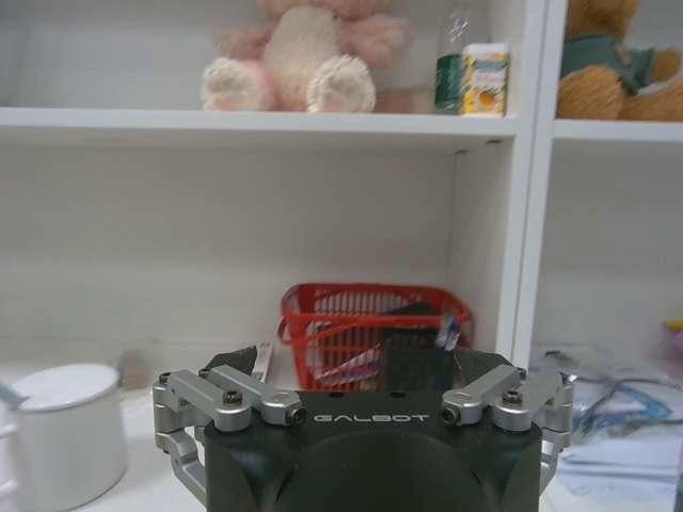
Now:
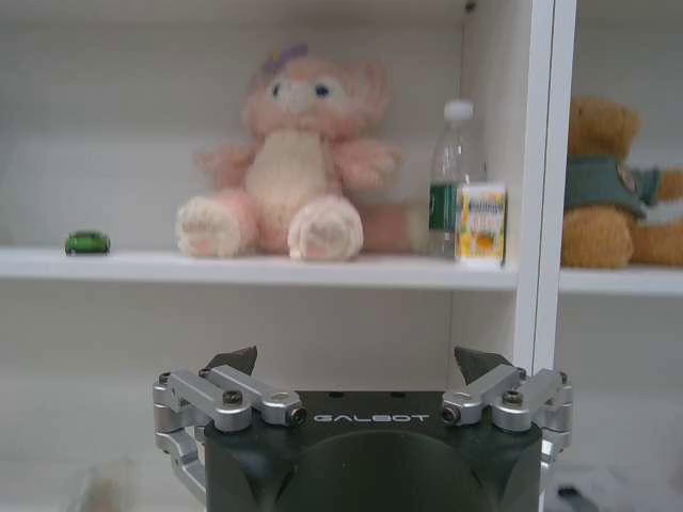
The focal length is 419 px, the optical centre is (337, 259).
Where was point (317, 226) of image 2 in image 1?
[334, 79]
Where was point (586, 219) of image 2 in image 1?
[581, 75]
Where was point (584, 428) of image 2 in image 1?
[571, 308]
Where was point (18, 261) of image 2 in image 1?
[60, 112]
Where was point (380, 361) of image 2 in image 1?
[386, 245]
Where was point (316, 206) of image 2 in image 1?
[332, 63]
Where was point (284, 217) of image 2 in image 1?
[301, 86]
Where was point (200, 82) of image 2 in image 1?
out of view
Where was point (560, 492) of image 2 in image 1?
[547, 355]
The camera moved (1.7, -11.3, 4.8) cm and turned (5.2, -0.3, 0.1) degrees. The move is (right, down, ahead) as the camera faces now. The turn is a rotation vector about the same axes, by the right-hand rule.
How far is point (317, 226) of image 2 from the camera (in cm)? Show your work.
Same point in image 1: (334, 79)
Lens distortion: small
Without the rotation = (334, 79) rotated by (-5.2, 0.3, -0.1) degrees = (336, 122)
Disparity in y = 122 - 226 = -104 px
Pixels from centre = 122 - 259 = -137 px
Depth = (focal length · move down - pixels from centre · move ahead) / disparity = (419 · (-11.3) - (-137) · 4.8) / (-104) = (-4734.7 - (-657.6)) / (-104) = -4077.1 / (-104) = 39.2 cm
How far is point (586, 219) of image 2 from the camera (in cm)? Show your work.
Same point in image 1: (581, 75)
Lens distortion: small
Without the rotation = (581, 75) rotated by (-5.2, 0.3, -0.1) degrees = (575, 118)
Disparity in y = 118 - 219 = -101 px
Pixels from centre = 118 - 259 = -141 px
Depth = (focal length · move down - pixels from centre · move ahead) / disparity = (419 · (-11.3) - (-141) · 4.8) / (-101) = (-4734.7 - (-676.8)) / (-101) = -4057.9 / (-101) = 40.2 cm
